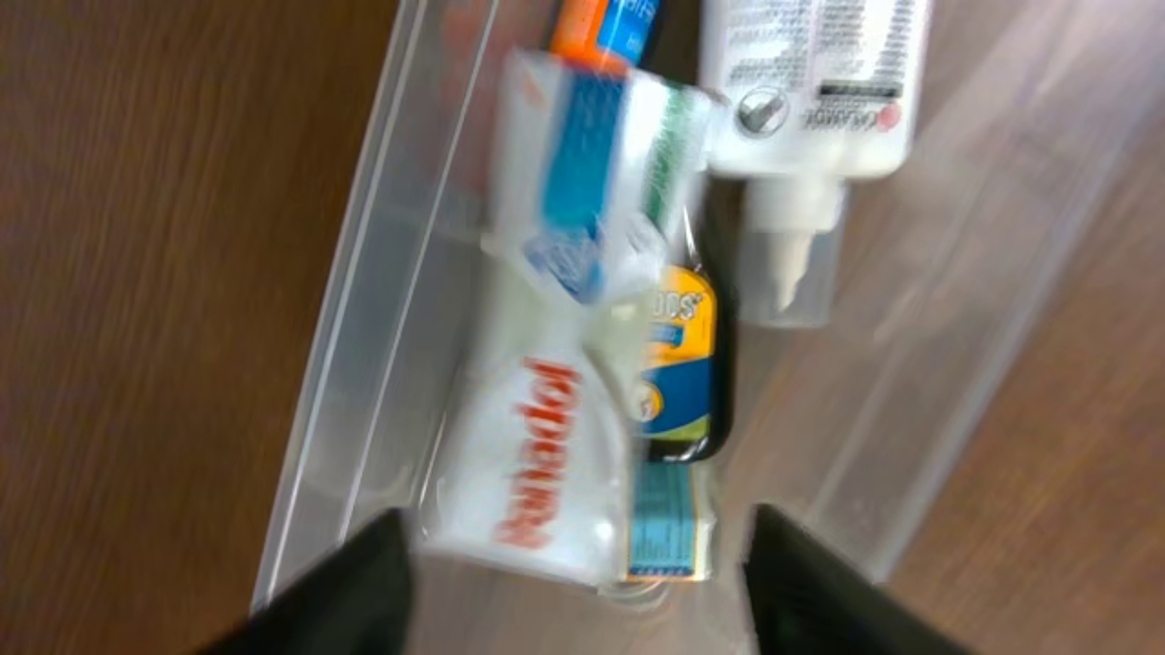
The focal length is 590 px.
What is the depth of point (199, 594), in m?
0.274
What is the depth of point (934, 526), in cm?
22.4
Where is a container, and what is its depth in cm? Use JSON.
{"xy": [863, 393], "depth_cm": 21.7}
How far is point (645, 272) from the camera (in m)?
0.161
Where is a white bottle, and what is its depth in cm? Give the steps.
Position in the image: (810, 62)
Edges: (710, 163), (900, 163)
Apparent size = 900 - 710 = 190 px
Real size ≈ 5.5 cm
Depth = focal length × real size / apparent size = 590 × 5.5 / 190 = 17.1 cm
